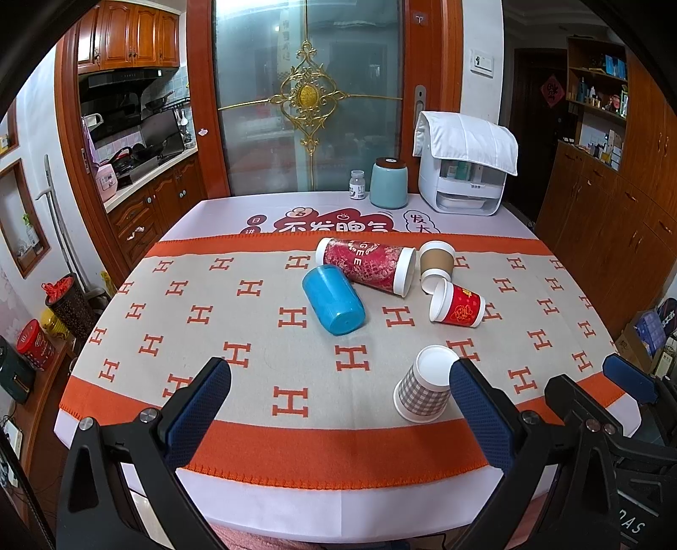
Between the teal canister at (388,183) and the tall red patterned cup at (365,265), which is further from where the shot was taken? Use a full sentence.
Of the tall red patterned cup at (365,265) and the teal canister at (388,183), the camera is farther from the teal canister.

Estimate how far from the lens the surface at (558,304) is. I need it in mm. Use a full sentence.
From where the picture was taken, the surface at (558,304) is about 425 mm away.

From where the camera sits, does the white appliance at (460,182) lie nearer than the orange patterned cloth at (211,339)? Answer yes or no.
no

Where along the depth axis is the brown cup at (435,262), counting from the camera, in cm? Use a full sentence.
Seen from the camera, the brown cup at (435,262) lies at a depth of 44.0 cm.

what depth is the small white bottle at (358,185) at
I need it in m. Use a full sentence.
The range from the camera to the small white bottle at (358,185) is 0.756 m.

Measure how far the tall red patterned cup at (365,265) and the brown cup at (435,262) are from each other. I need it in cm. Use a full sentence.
From the tall red patterned cup at (365,265) to the brown cup at (435,262) it is 12.9 cm.

